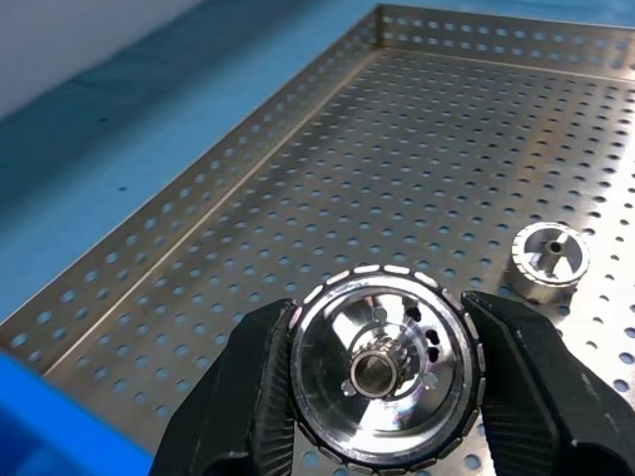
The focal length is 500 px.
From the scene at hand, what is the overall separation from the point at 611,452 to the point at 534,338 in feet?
0.067

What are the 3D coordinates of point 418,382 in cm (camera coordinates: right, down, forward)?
(1.8, 2.5, 8.5)

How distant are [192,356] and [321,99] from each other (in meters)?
0.240

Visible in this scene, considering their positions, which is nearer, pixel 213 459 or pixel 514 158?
pixel 213 459

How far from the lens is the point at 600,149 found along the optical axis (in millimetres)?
326

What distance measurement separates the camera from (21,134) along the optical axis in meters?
0.462

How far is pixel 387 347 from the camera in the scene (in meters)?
0.085

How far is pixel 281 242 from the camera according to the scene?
304 millimetres

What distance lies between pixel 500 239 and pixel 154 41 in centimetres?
46.5

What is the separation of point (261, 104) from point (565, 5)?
36.9cm

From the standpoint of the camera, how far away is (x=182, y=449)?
6.2 centimetres

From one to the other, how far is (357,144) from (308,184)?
5.6 cm

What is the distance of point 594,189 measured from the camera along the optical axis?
0.300m

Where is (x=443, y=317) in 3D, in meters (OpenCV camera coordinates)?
(0.022, 0.014, 0.086)

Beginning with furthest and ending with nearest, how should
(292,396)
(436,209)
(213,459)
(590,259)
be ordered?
(436,209), (590,259), (292,396), (213,459)

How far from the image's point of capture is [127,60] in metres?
0.542

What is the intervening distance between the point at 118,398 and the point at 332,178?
18.9cm

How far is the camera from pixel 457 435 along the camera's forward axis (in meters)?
0.082

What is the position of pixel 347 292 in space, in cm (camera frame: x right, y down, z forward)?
(0.6, 1.0, 8.9)

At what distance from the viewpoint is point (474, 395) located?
82 millimetres

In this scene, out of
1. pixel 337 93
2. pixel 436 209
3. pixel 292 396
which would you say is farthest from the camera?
pixel 337 93

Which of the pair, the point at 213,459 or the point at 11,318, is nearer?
the point at 213,459
